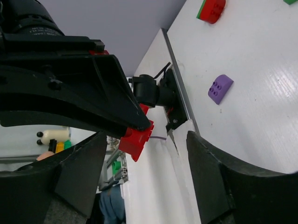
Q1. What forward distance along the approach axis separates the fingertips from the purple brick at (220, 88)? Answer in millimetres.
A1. 212 mm

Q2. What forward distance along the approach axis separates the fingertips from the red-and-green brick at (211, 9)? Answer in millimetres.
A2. 380 mm

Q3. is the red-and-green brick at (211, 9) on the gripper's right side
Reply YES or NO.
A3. YES

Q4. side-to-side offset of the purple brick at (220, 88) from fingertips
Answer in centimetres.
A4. 15.0 cm right

